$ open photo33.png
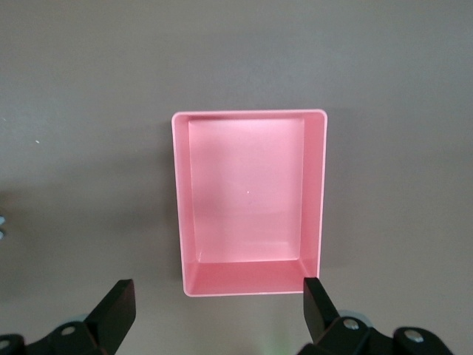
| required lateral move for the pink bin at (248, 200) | right |
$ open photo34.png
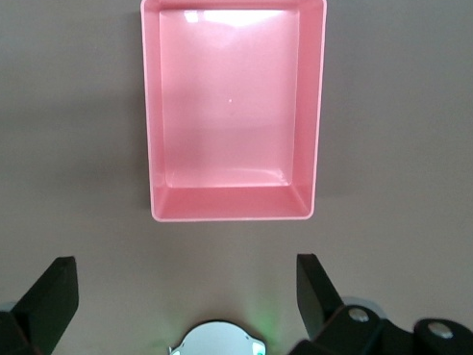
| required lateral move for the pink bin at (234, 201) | right |
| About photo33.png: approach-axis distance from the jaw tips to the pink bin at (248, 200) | 15.9 inches |
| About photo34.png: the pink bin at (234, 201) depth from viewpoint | 23.7 inches |
